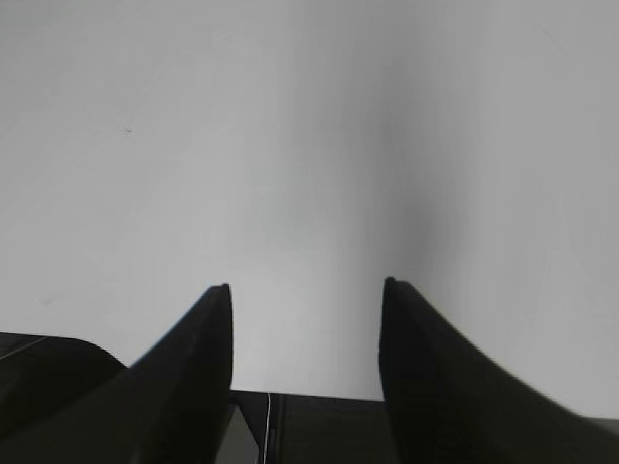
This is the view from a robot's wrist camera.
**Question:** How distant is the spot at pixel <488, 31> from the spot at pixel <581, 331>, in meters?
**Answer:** 0.216 m

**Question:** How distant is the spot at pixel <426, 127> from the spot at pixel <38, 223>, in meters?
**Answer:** 0.274 m

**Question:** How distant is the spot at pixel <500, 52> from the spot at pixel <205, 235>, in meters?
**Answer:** 0.243 m

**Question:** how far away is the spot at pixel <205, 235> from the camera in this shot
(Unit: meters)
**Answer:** 0.339 m

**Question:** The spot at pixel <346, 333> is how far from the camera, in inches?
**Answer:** 13.2 in

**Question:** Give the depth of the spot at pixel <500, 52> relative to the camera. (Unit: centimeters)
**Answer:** 34.6 cm

